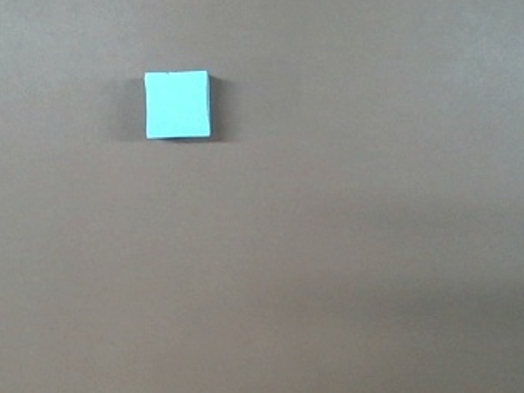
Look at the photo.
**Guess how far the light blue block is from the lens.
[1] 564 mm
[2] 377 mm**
[1]

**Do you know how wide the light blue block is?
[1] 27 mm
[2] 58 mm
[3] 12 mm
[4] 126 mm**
[2]

